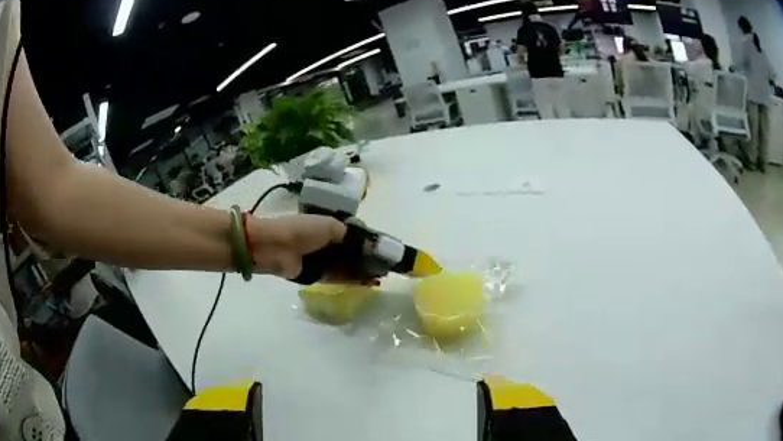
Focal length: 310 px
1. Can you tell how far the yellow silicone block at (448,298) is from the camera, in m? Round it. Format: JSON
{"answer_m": 0.31}
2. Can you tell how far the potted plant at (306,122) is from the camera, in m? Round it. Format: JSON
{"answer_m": 0.85}
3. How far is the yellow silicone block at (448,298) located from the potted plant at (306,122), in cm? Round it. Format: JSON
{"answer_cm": 74}
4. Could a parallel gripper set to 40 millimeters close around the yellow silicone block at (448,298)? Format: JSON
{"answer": false}
